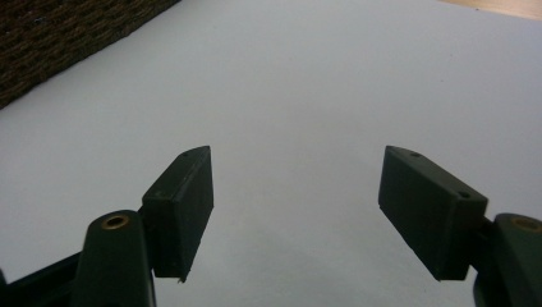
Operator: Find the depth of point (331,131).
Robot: roughly 220 millimetres
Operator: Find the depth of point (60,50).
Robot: roughly 286 millimetres
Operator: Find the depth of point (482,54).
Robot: roughly 252 millimetres
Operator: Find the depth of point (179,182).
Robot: roughly 75 millimetres
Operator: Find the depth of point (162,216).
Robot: roughly 68 millimetres
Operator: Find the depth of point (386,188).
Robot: roughly 99 millimetres
